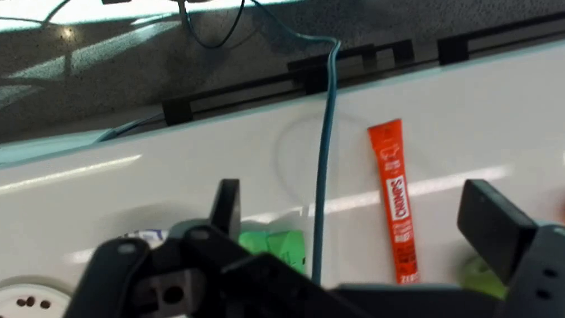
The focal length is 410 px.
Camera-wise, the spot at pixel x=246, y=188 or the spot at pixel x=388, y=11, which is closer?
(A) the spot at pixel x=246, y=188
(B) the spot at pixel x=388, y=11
(A)

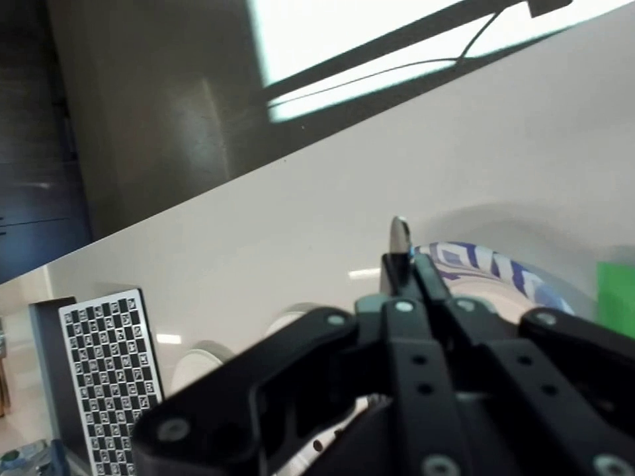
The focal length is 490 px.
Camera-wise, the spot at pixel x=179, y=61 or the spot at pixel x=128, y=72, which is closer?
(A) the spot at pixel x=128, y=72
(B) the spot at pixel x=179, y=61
(B)

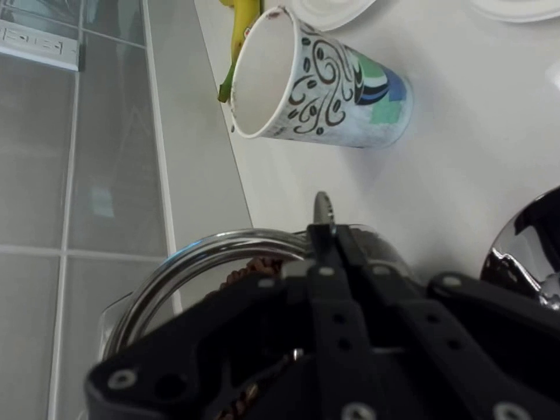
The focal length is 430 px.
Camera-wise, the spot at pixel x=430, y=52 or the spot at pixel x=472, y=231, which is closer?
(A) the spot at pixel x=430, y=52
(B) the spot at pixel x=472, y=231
(B)

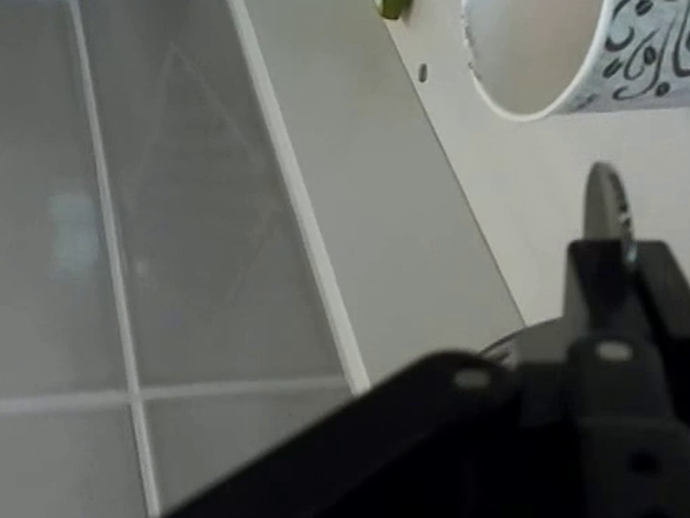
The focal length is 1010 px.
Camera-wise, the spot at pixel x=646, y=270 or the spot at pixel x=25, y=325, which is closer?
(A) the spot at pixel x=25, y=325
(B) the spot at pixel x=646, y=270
(B)

